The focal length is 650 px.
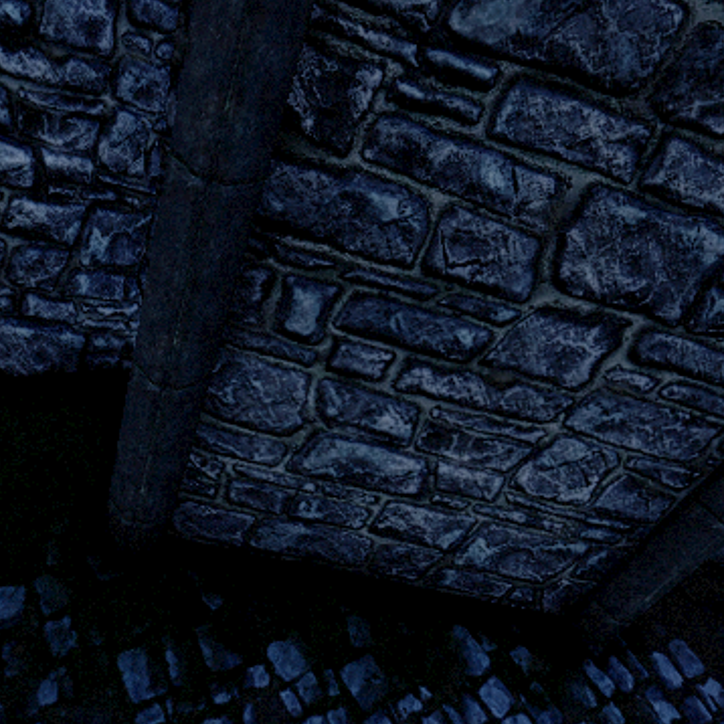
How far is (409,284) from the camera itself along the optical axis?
3.63 meters

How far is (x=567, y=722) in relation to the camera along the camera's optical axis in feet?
16.9

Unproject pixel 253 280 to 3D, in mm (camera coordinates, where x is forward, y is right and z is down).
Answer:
(3595, -609, -459)

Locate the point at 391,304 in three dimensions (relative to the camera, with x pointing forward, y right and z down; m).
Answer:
(3.71, 0.16, -0.33)

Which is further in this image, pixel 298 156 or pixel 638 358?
pixel 638 358

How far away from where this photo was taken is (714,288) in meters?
3.69

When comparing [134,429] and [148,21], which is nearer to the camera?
[134,429]

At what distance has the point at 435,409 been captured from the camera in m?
4.23

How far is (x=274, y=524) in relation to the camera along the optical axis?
4.97 metres

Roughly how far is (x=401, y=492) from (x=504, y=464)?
2.52 ft

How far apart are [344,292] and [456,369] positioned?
2.91 ft

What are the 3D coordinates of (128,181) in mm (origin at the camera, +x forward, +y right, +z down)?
(5309, -1951, -1509)

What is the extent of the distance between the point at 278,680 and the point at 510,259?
3281 millimetres

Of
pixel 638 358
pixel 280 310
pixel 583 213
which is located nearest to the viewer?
pixel 583 213

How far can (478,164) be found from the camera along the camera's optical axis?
10.5ft

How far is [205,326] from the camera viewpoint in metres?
3.56

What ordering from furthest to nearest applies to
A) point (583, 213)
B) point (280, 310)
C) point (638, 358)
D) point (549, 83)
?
point (638, 358) > point (280, 310) > point (583, 213) > point (549, 83)

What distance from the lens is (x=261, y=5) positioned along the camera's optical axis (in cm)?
253

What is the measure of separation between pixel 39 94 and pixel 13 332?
2044 mm

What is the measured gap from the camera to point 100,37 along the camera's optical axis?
182 inches

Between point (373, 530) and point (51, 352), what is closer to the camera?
point (373, 530)

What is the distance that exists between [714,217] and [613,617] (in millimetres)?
3523

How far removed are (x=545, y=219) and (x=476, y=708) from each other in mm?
3734
